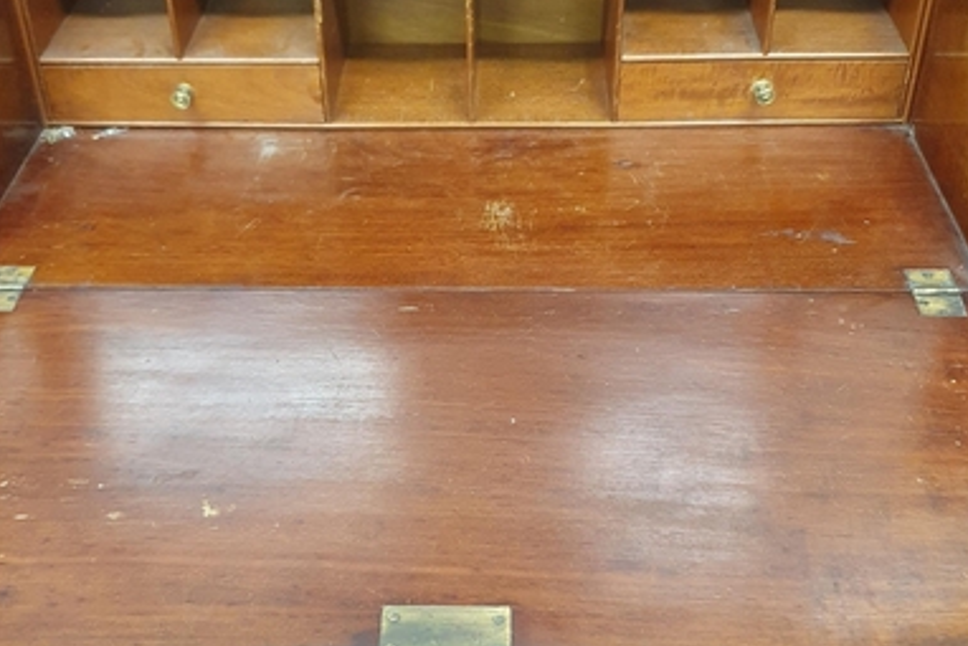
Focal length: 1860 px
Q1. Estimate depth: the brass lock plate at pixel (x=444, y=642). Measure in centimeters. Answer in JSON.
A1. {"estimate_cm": 103.4}

